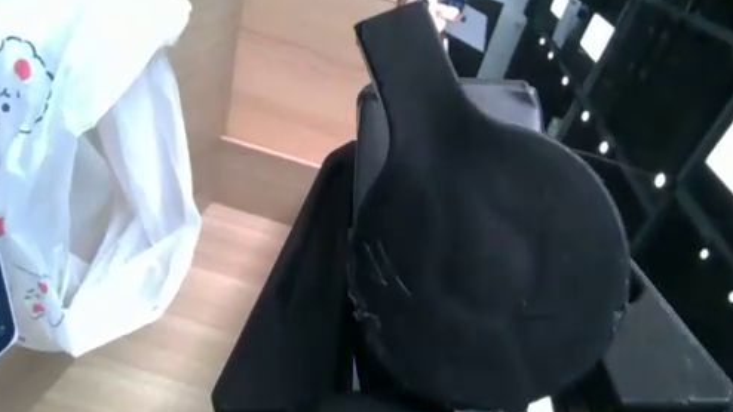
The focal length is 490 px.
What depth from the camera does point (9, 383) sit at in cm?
51.2

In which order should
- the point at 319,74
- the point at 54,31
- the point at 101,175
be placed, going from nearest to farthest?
1. the point at 54,31
2. the point at 101,175
3. the point at 319,74

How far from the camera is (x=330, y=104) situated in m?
0.84

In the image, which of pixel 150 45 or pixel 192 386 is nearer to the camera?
pixel 150 45

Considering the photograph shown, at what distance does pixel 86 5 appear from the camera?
1.096ft

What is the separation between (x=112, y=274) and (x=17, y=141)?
246mm

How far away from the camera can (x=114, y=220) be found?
1.788ft

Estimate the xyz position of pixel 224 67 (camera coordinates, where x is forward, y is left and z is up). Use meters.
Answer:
(0.789, 0.229, 0.227)

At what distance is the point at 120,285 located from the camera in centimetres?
52.7

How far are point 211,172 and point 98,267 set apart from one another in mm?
382

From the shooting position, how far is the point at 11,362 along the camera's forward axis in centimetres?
50.3

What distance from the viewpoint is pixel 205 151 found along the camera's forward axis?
83.9 cm

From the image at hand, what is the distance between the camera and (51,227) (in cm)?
36.1

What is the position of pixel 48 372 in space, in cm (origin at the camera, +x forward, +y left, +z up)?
(58.0, 36.4, -19.1)

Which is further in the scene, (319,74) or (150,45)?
(319,74)

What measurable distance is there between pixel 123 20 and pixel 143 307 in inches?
11.16

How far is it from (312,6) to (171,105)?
365 millimetres

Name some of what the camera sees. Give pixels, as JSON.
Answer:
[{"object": "bag", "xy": [82, 143]}, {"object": "pouch", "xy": [490, 246]}]
